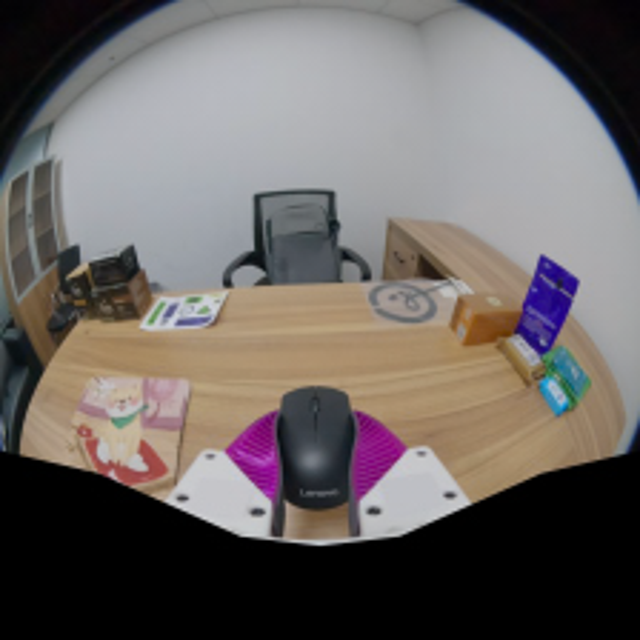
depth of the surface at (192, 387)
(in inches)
13.5in
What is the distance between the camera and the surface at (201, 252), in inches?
63.5in
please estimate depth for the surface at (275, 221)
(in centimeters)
108.3cm
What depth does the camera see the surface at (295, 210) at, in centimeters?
109.1cm
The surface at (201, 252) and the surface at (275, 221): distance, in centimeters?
83.9cm
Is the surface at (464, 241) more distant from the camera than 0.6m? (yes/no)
Yes
